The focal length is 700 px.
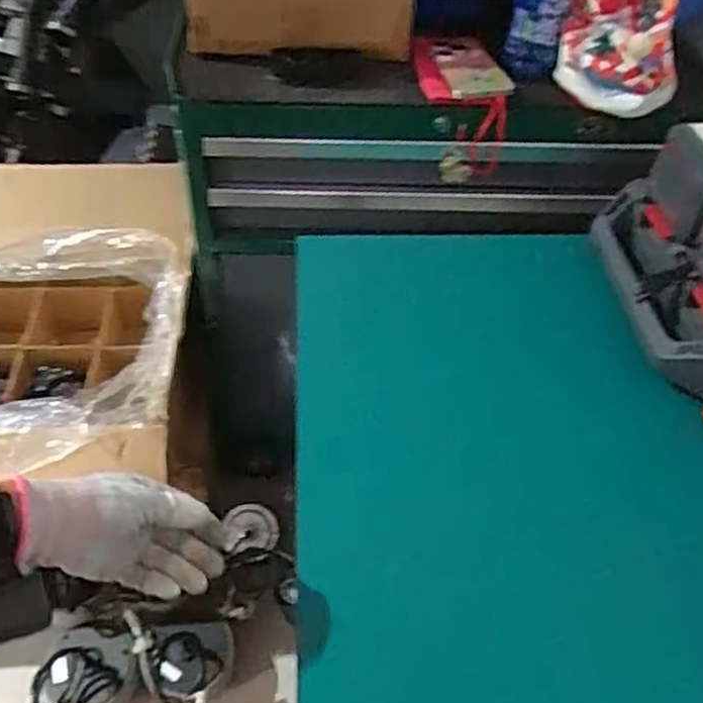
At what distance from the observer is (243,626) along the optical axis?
123.4cm

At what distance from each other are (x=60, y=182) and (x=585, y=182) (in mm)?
900

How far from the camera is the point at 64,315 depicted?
4.203 ft

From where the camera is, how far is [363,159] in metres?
0.887

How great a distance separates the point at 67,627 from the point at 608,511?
88.6 cm

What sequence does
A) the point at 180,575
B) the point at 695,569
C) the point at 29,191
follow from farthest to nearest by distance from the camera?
the point at 29,191 → the point at 695,569 → the point at 180,575

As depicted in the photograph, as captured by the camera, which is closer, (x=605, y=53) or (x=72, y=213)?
(x=605, y=53)

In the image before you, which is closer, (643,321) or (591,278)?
(643,321)

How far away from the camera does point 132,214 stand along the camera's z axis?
4.148 feet

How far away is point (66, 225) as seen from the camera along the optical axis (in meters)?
1.264

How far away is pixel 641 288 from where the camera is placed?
0.755m

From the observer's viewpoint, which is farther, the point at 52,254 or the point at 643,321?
the point at 52,254

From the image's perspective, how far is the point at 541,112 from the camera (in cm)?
92.2

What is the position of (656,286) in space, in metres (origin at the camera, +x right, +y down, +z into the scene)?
(0.319, -0.069, 0.747)

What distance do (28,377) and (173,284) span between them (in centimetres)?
29.8

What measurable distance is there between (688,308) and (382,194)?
0.398 meters

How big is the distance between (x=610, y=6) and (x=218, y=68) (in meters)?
0.485

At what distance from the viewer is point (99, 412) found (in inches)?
41.65

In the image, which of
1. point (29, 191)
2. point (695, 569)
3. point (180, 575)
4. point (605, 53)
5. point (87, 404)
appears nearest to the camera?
point (180, 575)

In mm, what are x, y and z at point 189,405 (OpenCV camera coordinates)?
(-318, 105, 1361)

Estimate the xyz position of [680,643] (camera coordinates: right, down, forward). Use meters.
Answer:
(0.322, 0.286, 0.717)

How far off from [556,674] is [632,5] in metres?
0.756

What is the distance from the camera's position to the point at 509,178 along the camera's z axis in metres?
0.914
